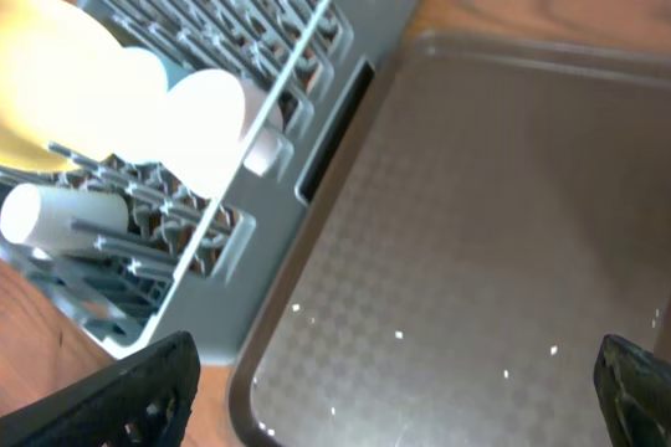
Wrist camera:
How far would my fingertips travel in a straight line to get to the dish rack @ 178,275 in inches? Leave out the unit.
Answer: 9.8
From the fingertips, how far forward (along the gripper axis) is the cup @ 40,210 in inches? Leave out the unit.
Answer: 10.6
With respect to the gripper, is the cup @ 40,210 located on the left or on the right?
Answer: left
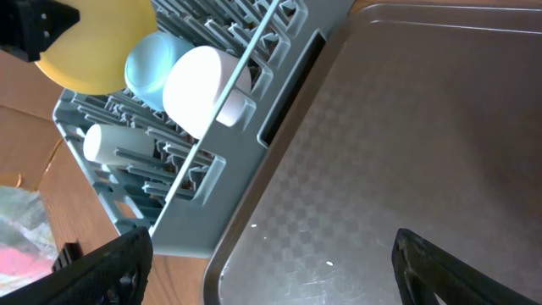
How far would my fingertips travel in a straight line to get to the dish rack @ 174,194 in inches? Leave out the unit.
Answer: 8.0
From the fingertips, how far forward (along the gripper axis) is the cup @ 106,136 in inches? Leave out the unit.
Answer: 11.9
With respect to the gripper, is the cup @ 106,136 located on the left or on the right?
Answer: left
